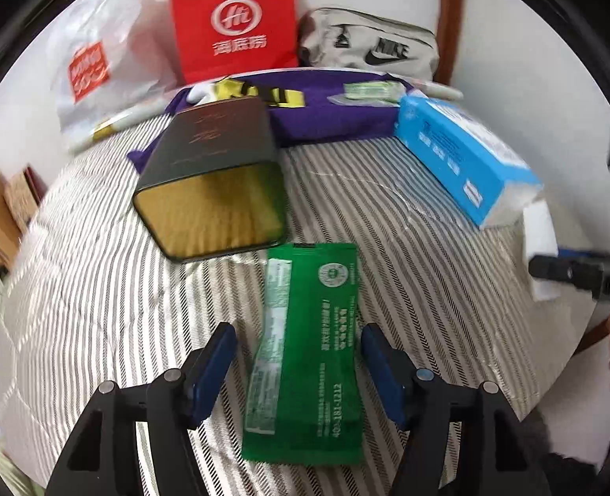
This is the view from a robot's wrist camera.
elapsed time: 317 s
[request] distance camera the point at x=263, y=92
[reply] 24.7 cm.
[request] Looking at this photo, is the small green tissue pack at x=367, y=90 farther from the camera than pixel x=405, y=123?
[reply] Yep.
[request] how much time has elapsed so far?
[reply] 317 s
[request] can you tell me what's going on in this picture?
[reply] a black gripper is positioned around a green packet on a striped cloth-covered table, with a dark tin, a blue box, a purple cloth and some bags further back.
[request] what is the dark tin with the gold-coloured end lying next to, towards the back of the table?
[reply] it's lying next to the purple cloth.
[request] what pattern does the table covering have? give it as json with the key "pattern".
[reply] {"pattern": "stripes"}
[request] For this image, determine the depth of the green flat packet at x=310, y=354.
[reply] 11.1 cm.
